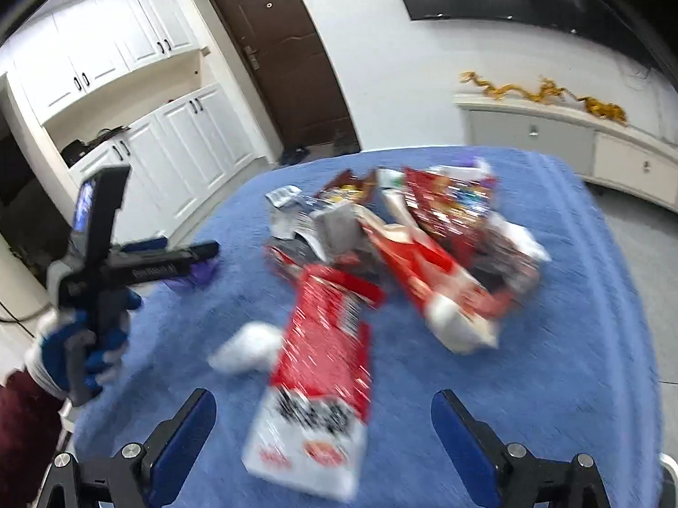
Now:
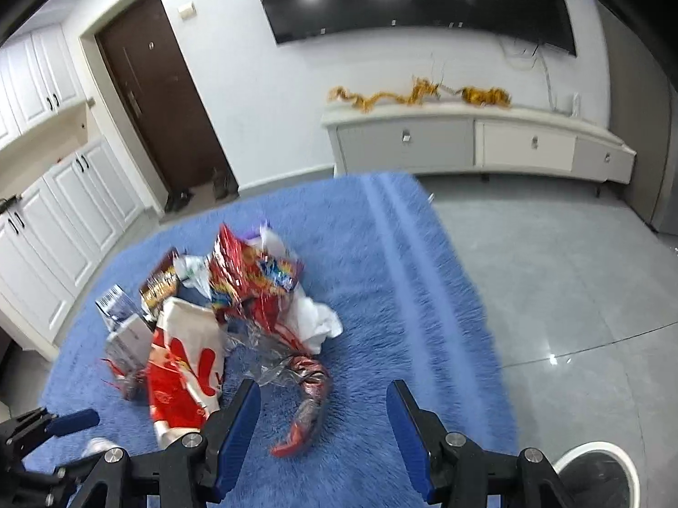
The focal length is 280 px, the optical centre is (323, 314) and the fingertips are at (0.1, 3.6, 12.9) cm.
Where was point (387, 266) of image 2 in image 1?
[565, 224]
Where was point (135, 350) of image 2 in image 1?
[333, 237]
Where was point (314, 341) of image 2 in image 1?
[533, 257]
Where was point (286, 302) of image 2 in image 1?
[491, 223]
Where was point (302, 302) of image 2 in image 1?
[511, 226]
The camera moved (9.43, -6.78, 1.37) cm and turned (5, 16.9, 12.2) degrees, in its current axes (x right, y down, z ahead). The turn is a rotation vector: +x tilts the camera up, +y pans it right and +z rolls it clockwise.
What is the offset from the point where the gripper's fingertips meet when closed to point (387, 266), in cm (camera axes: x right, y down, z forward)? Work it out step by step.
Same point in image 1: (565, 224)
Lens distortion: too large to triangulate
Estimated depth ≈ 23.8 cm
Right of the camera ≈ 5.7 cm
Down from the camera ≈ -4.2 cm
From the fingertips = (right, down, depth) - fingertips = (5.7, -4.2, 23.8) - (0.1, 3.6, 12.9) = (5.6, -7.8, 10.9) cm
Would the fingertips close on that exact spot? no
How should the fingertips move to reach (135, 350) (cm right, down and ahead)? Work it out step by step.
Same point in image 1: (333, 237)
Lens distortion: too large to triangulate
Estimated depth ≈ 19.8 cm
Right of the camera ≈ -15.9 cm
Down from the camera ≈ 3.1 cm
From the fingertips = (right, down, depth) - fingertips = (-15.9, 3.1, 19.8) - (0.1, 3.6, 12.9) = (-16.0, -0.5, 6.9) cm
Would the fingertips close on that exact spot? no
